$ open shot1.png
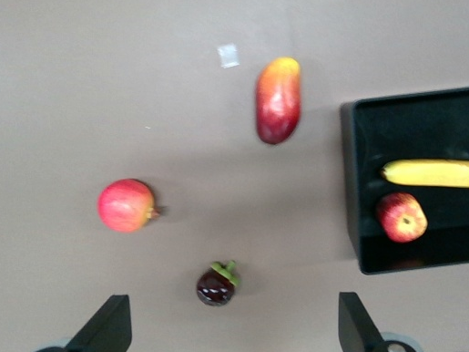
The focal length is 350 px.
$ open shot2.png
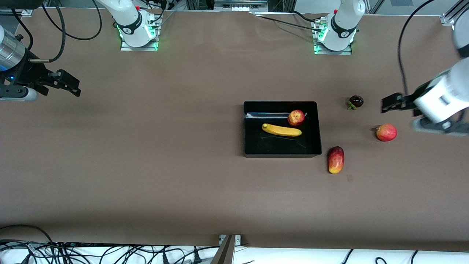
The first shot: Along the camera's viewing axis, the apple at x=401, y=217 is 0.49 m out.
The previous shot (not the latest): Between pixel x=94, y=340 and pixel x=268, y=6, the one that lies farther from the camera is pixel x=268, y=6.
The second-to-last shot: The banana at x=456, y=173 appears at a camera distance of 0.49 m.
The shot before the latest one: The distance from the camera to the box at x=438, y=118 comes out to 0.52 m.
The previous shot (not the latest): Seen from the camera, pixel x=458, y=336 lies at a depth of 0.61 m.
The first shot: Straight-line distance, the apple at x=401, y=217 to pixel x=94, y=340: 0.47 m.
